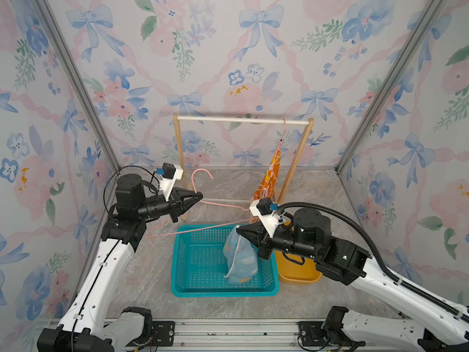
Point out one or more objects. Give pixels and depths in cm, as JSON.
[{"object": "wooden hanger rack", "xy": [178, 130], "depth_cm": 78.0}]
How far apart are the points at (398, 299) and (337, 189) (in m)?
0.790
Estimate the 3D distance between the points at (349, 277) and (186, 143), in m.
0.897
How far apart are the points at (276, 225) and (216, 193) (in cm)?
57.0
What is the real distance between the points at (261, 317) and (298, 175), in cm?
72.0
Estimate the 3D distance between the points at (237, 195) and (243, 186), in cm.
6.8
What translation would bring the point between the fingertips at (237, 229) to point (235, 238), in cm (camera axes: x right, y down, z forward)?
-0.4, 3.0, 2.3
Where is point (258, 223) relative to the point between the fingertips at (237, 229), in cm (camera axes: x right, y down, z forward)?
5.0, -2.2, -3.8
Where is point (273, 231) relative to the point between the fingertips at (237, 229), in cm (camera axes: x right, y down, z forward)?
8.0, -0.7, -6.9
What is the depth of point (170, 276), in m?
0.780
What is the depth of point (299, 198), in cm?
111.6
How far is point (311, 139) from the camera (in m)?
1.138
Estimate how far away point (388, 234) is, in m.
0.932
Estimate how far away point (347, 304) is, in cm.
82.4
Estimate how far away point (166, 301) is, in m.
0.824
